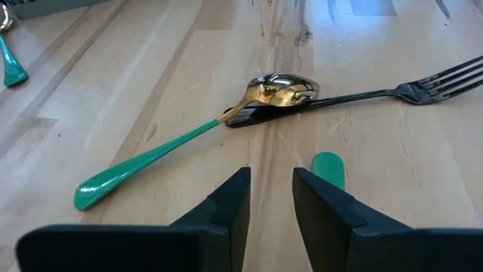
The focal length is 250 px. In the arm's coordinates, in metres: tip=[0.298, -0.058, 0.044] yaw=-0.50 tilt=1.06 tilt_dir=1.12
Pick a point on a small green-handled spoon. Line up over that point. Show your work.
Small green-handled spoon: pixel (16, 75)
Spot straight below the gripper: (267, 221)
Gap right in the image ≈ -0.252 m
Gap up in the image ≈ 0.155 m
Image right, in the arm's axes = (cos(yaw), sin(yaw)) = (cos(-0.50), sin(-0.50)) = (0.878, -0.479)
Image up, in the arm's axes = (-sin(yaw), cos(yaw)) = (0.479, 0.878)
Move = gap right × image right + gap up × image up = -0.252 × (0.878, -0.479) + 0.155 × (0.479, 0.878) = (-0.147, 0.257) m
New position = tip + move = (0.298, -0.058) + (-0.147, 0.257) = (0.151, 0.199) m
Length of the move = √((-0.147)² + 0.257²) = 0.296 m
Lined up to begin with (within 0.02 m)? 0.296 ≥ 0.02, so no
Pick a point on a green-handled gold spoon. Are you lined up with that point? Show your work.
Green-handled gold spoon: pixel (281, 90)
Spot straight below the gripper: (267, 221)
Gap right in the image ≈ 0.017 m
Gap up in the image ≈ 0.095 m
Image right, in the arm's axes = (cos(yaw), sin(yaw)) = (cos(-0.50), sin(-0.50)) = (0.878, -0.479)
Image up, in the arm's axes = (-sin(yaw), cos(yaw)) = (0.479, 0.878)
Move = gap right × image right + gap up × image up = 0.017 × (0.878, -0.479) + 0.095 × (0.479, 0.878) = (0.060, 0.075) m
New position = tip + move = (0.298, -0.058) + (0.060, 0.075) = (0.358, 0.017) m
Length of the move = √(0.060² + 0.075²) = 0.096 m
Lined up (within 0.02 m)? 0.096 ≥ 0.02, so no
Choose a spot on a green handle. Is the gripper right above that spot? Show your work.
Green handle: pixel (327, 163)
Spot straight below the gripper: (267, 221)
Gap right in the image ≈ 0.041 m
Gap up in the image ≈ 0.033 m
Image right, in the arm's axes = (cos(yaw), sin(yaw)) = (cos(-0.50), sin(-0.50)) = (0.878, -0.479)
Image up, in the arm's axes = (-sin(yaw), cos(yaw)) = (0.479, 0.878)
Move = gap right × image right + gap up × image up = 0.041 × (0.878, -0.479) + 0.033 × (0.479, 0.878) = (0.052, 0.009) m
New position = tip + move = (0.298, -0.058) + (0.052, 0.009) = (0.350, -0.049) m
Length of the move = √(0.052² + 0.009²) = 0.053 m
Lined up (within 0.02 m)? 0.053 ≥ 0.02, so no
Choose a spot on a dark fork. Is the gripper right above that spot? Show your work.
Dark fork: pixel (425, 91)
Spot straight below the gripper: (267, 221)
Gap right in the image ≈ 0.127 m
Gap up in the image ≈ 0.092 m
Image right, in the arm's axes = (cos(yaw), sin(yaw)) = (cos(-0.50), sin(-0.50)) = (0.878, -0.479)
Image up, in the arm's axes = (-sin(yaw), cos(yaw)) = (0.479, 0.878)
Move = gap right × image right + gap up × image up = 0.127 × (0.878, -0.479) + 0.092 × (0.479, 0.878) = (0.156, 0.020) m
New position = tip + move = (0.298, -0.058) + (0.156, 0.020) = (0.454, -0.038) m
Length of the move = √(0.156² + 0.020²) = 0.157 m
Lined up (within 0.02 m)? 0.157 ≥ 0.02, so no
